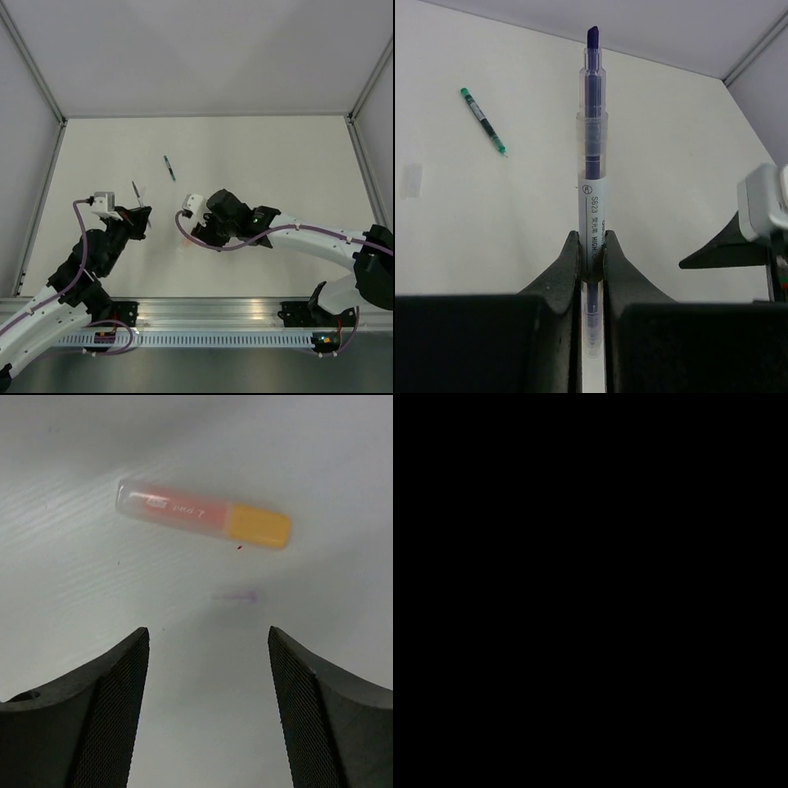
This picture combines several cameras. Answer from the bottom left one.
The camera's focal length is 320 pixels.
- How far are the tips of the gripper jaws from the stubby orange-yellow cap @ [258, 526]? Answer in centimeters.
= 9.9
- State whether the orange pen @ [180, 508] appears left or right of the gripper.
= left
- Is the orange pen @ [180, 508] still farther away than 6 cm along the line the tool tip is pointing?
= yes
